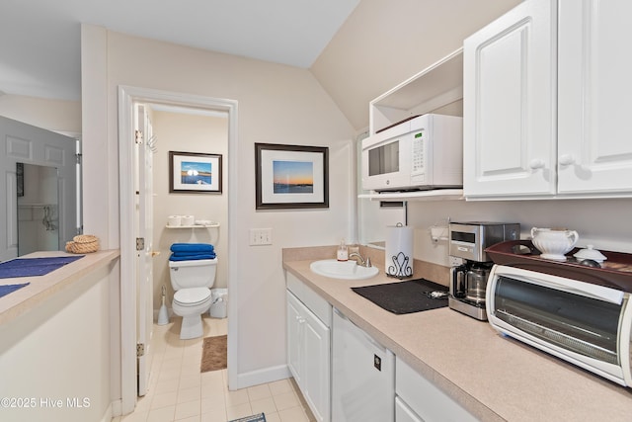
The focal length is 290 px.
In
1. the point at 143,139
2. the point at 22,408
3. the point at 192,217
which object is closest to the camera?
the point at 22,408

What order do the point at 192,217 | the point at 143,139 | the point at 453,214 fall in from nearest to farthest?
the point at 453,214
the point at 143,139
the point at 192,217

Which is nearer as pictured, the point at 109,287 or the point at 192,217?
the point at 109,287

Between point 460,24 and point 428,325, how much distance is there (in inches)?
48.3

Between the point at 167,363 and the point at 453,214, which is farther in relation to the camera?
the point at 167,363

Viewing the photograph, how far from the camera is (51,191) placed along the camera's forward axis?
2.31 meters

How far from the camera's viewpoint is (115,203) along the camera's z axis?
1751 millimetres

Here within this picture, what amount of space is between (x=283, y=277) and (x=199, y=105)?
134 centimetres

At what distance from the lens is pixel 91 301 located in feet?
4.93

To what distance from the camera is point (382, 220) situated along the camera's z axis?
6.82 ft

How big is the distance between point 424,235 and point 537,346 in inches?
35.5

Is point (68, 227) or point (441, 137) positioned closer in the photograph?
point (441, 137)

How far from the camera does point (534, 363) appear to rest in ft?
2.56

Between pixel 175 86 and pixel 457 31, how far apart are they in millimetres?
1655

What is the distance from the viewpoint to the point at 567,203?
3.27 feet

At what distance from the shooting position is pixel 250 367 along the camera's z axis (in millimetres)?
2076

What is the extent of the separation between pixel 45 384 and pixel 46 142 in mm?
1895

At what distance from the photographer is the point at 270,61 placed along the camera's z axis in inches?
82.1

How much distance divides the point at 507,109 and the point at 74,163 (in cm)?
319

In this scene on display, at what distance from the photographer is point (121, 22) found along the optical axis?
1.64m

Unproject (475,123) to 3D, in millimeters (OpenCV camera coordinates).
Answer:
(568, -313, 1019)

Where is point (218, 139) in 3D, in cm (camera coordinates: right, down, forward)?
(-115, -84, 337)

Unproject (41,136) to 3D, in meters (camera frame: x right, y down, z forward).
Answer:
(-2.04, -0.55, 2.13)
